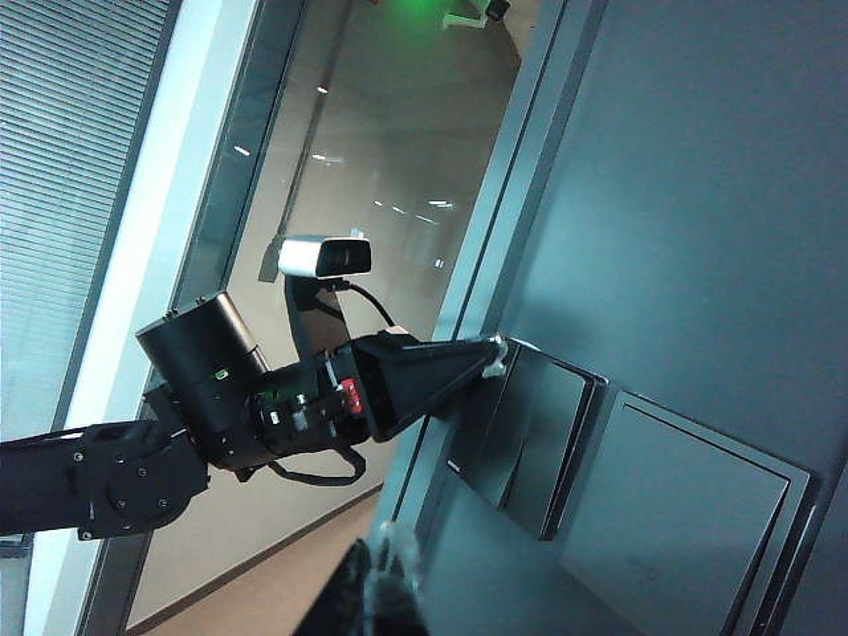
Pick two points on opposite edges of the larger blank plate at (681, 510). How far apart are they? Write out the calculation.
Actual span ≈ 7.6 cm
Edge pixels: (582, 494), (749, 571)
Span in the image = √((749 - 582)² + (571 - 494)²) = 184 px
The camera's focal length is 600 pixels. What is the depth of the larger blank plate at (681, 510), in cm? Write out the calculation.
Depth = focal length × actual span / span in the image = 600 × 7.6 / 184 = 24.8 cm
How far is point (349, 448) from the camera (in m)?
0.360
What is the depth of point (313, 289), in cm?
36.0
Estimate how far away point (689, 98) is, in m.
0.284
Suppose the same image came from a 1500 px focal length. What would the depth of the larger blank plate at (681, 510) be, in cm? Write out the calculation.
Depth = focal length × actual span / span in the image = 1500 × 7.6 / 184 = 62.0 cm
